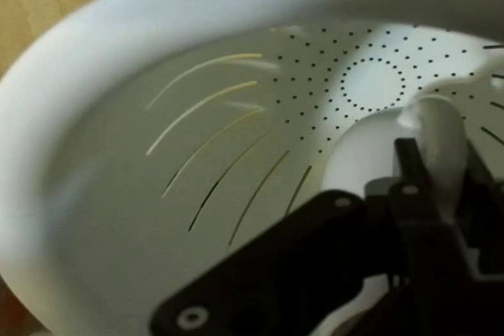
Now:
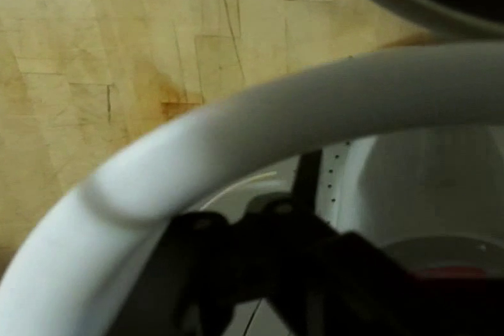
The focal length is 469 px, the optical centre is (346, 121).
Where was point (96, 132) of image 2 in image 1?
[72, 4]
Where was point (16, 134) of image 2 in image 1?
out of view
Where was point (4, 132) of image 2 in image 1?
out of view
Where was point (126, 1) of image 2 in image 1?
out of view
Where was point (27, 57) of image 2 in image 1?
out of view
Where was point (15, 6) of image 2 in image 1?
out of view
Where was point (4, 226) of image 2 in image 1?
out of view
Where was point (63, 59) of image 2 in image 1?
out of view
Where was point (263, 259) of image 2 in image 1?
on the gripper
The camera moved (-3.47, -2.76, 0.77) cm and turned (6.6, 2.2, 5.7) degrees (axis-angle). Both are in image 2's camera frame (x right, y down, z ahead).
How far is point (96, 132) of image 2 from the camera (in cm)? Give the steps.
Match in image 1: (72, 4)
Lens distortion: small
Without the rotation = (72, 4) rotated by (-6.6, -2.2, -5.7) degrees = (45, 86)
Shift in x = 45 - 96 = -51 px
Pixels from centre = 45 - 346 = -301 px
Depth = (focal length * move right - pixels from centre * move ahead) / shift = (469 * (-3.47) - (-301) * 0.77) / (-51) = (-1627.43 - (-231.77)) / (-51) = -1395.66 / (-51) = 27.4 cm
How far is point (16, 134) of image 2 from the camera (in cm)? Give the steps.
Match in image 1: out of view, so can't triangulate
Estimated depth ~ 27.3 cm
